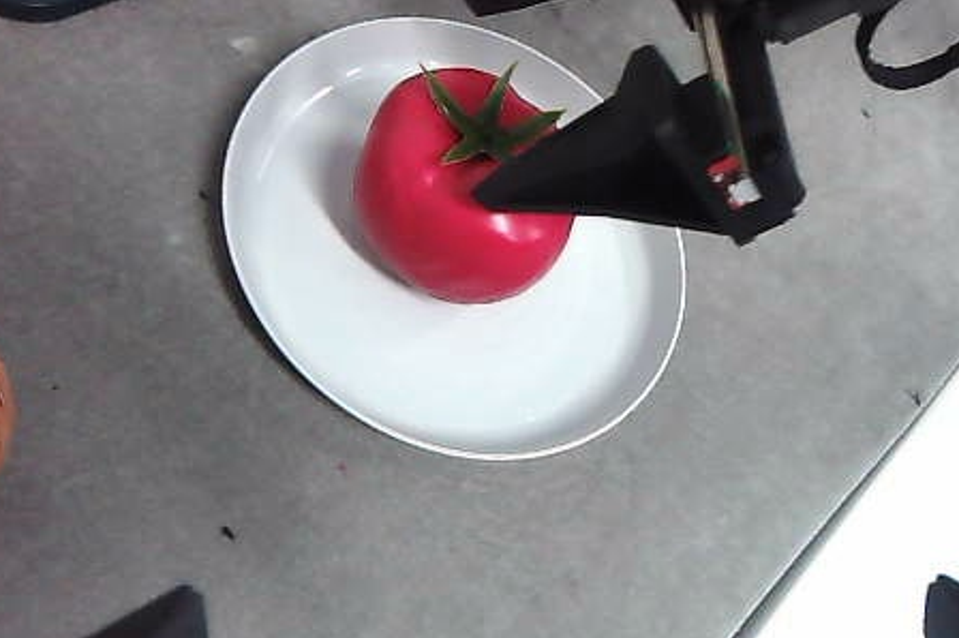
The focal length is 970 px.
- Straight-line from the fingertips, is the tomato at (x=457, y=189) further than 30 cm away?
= No
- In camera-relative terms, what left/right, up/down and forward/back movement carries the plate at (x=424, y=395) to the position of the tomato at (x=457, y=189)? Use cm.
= right 1.6, up 7.0 and back 3.3
